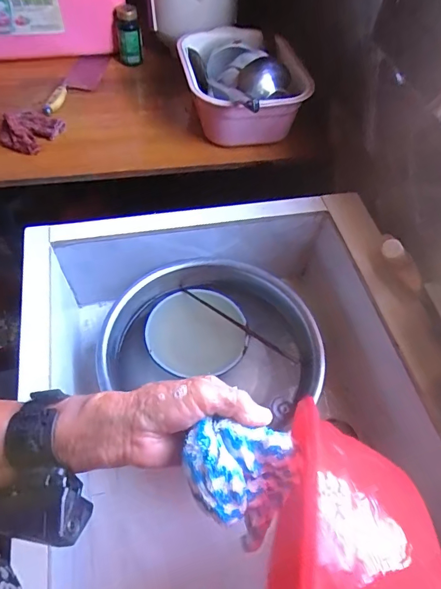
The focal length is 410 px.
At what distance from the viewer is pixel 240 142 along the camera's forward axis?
80.5cm

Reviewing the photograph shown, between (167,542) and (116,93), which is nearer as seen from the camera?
(167,542)

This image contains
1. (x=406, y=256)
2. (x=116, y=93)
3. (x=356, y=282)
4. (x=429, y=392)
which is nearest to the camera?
(x=429, y=392)

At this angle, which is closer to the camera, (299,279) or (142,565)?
(142,565)

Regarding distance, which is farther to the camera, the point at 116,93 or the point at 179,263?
the point at 116,93

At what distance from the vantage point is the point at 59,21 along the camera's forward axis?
0.875m

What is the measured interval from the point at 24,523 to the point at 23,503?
16mm

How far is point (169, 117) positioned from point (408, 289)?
0.663m

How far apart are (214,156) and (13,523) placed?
2.259 feet

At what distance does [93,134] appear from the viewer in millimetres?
843

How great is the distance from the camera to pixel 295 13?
1063 mm

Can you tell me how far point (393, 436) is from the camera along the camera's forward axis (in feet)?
2.832

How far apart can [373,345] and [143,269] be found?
19.89 inches

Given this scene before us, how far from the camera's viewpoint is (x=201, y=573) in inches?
21.25

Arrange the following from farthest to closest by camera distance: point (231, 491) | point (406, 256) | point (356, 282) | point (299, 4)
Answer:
1. point (299, 4)
2. point (356, 282)
3. point (406, 256)
4. point (231, 491)

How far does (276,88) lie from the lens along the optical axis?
2.439 feet

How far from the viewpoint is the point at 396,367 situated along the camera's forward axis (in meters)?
0.857

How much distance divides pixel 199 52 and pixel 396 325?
66.7 cm

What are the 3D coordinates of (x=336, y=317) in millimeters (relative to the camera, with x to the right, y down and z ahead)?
(246, 49, 860)

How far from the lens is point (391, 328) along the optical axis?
601mm

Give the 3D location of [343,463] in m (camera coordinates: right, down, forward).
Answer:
(0.092, 0.127, 0.304)

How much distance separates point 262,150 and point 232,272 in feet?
0.930

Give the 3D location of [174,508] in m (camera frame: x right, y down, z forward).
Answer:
(-0.067, 0.313, 0.592)
